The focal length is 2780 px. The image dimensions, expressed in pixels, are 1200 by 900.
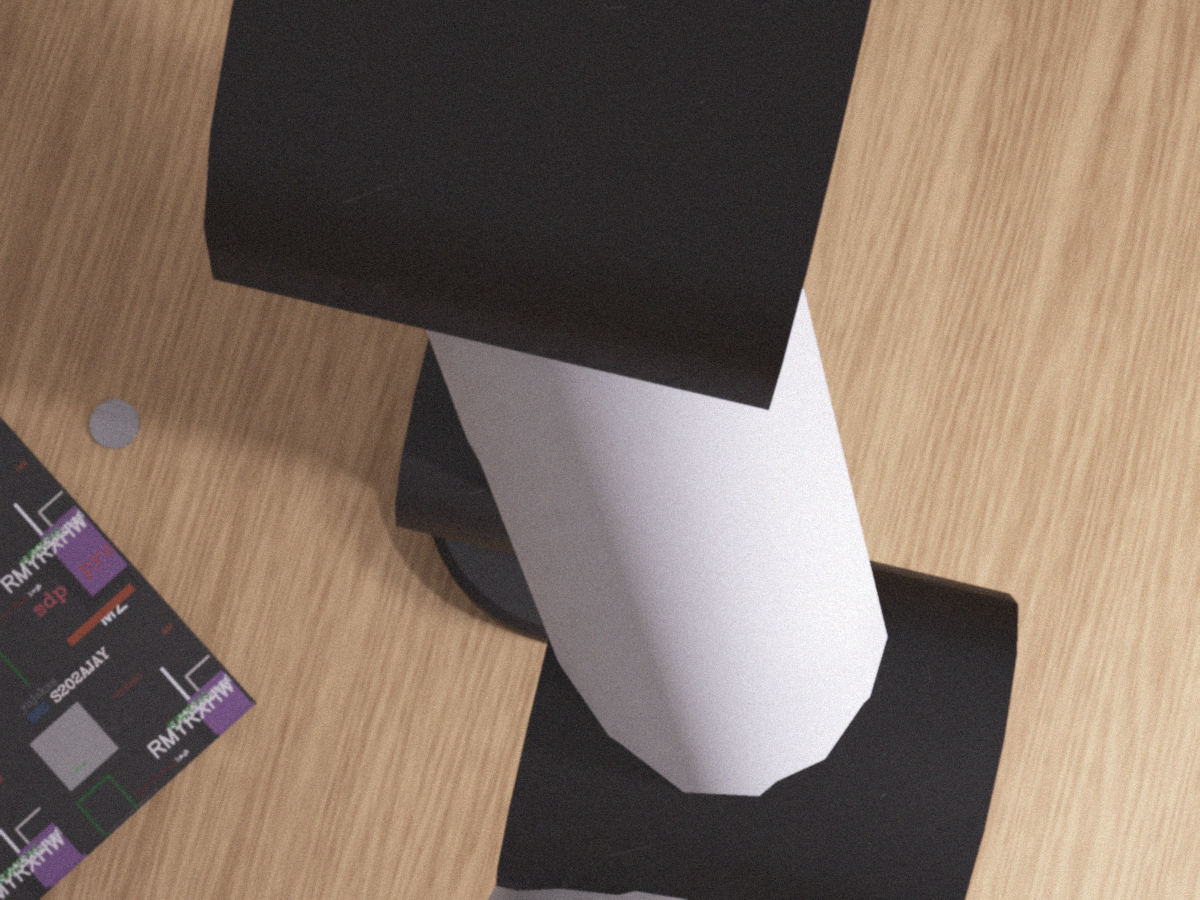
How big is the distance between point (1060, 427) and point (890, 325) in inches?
2.89

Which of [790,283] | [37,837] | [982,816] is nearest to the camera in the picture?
[790,283]

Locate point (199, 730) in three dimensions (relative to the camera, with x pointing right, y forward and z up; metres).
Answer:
(-0.145, 1.007, -0.101)

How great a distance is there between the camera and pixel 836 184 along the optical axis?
1046 millimetres

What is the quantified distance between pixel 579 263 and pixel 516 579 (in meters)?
0.57

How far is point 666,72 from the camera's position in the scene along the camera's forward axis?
1.374ft

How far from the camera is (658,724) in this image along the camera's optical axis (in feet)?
1.78

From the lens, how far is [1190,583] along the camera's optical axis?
40.36 inches

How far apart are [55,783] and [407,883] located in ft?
0.43

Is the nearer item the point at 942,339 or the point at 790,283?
the point at 790,283

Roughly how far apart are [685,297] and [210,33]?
2.159 feet

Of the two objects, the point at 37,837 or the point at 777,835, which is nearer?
the point at 777,835

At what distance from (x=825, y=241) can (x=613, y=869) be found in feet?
1.66

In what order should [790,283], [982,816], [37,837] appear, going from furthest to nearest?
[37,837], [982,816], [790,283]

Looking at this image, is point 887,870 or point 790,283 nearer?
point 790,283

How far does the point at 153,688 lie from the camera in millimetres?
1009

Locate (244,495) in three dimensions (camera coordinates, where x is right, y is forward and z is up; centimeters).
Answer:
(-13.2, 103.0, -1.7)

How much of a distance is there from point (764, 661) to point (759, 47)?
0.15 m

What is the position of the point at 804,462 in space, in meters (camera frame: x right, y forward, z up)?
(0.037, 0.505, -0.002)

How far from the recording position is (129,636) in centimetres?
101.1

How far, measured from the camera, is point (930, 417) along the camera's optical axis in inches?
40.70

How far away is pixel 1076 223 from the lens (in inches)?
41.10

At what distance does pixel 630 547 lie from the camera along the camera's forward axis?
500mm
